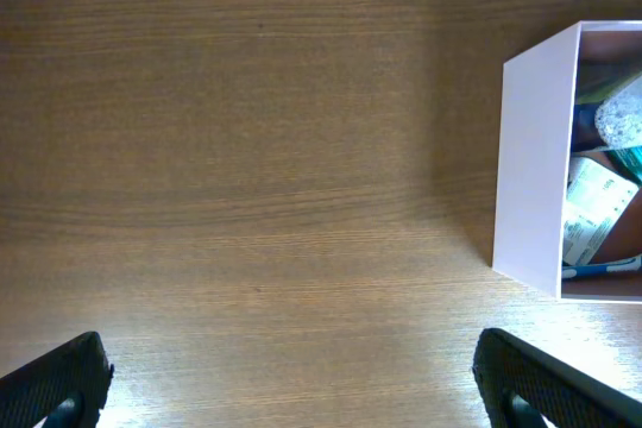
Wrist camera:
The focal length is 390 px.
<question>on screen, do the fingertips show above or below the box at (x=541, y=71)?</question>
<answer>Below.</answer>
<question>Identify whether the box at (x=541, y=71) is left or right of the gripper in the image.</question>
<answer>Right.</answer>
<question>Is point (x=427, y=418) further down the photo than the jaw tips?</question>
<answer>Yes.</answer>
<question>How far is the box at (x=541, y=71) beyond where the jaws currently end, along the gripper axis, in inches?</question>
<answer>9.3 in.</answer>
